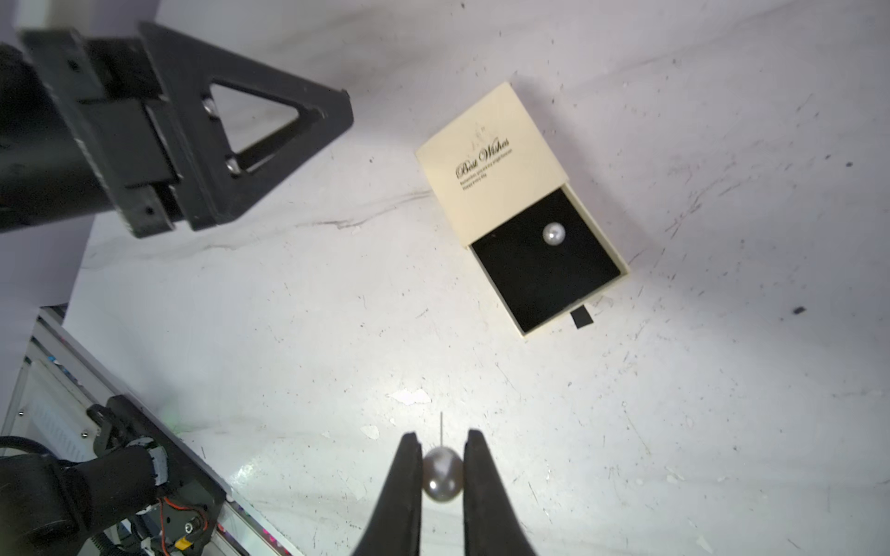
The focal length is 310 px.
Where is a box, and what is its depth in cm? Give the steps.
Pixel: (496, 174)
Edges: (456, 119), (578, 306)
Span in the image = √((578 - 456)² + (306 - 119)²) = 223 px
True span ≈ 14.6 cm
Depth = focal length · true span / span in the image = 310 · 14.6 / 223 = 20.3 cm
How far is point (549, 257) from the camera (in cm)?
21.1
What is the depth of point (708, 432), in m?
0.194
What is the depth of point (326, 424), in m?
0.282
